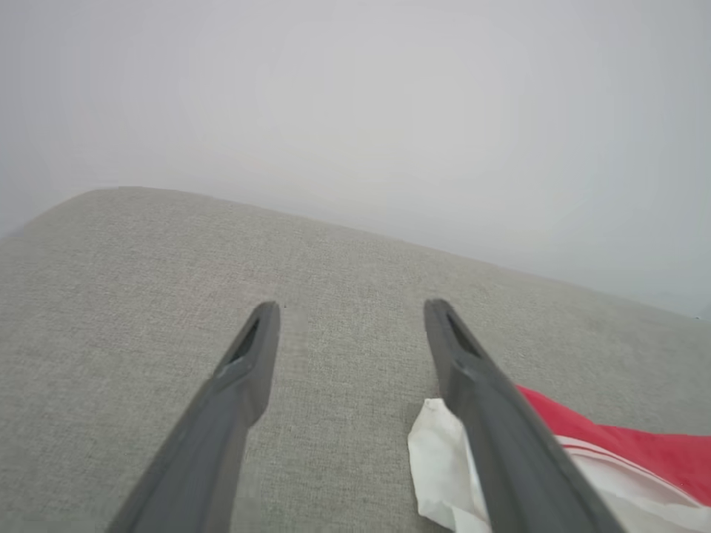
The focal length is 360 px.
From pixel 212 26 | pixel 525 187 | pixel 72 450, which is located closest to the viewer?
pixel 72 450

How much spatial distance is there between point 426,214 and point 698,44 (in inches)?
16.00

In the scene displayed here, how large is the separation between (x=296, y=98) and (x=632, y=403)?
0.48m

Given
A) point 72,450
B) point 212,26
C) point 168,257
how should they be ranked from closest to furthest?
point 72,450 < point 168,257 < point 212,26

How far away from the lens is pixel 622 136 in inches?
19.78

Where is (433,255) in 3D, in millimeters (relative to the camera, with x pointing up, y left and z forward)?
(13, -84, 387)

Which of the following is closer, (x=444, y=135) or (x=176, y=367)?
(x=176, y=367)

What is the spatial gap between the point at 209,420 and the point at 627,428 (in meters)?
0.29

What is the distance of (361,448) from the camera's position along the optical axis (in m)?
0.21

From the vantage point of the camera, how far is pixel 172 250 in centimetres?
31.6

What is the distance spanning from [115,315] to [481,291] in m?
0.30

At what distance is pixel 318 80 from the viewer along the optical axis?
1.520 ft

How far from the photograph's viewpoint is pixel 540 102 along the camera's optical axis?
0.48 meters

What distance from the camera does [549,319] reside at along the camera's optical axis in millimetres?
332

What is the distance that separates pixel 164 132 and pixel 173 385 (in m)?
0.42

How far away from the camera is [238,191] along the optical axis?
551 millimetres

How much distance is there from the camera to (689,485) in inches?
9.11

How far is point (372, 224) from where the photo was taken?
0.58 meters

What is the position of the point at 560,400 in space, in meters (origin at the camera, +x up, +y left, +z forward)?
(-0.095, -0.145, 0.257)

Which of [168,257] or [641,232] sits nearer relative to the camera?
[168,257]

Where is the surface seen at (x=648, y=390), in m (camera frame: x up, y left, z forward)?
(-0.098, -0.232, 0.281)

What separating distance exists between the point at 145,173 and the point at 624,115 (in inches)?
27.40

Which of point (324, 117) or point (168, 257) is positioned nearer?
point (168, 257)
